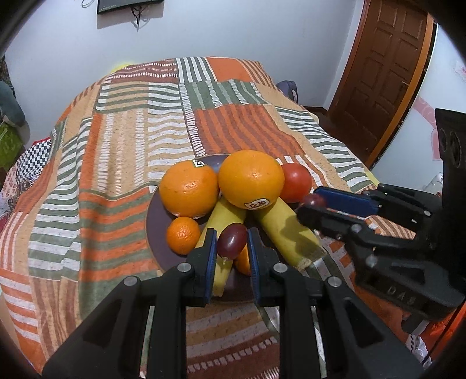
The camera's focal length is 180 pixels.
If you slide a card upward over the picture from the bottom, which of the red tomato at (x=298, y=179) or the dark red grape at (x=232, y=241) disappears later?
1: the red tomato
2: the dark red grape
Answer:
1
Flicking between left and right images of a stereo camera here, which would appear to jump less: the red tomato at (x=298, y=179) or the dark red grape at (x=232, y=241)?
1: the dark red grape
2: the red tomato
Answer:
2
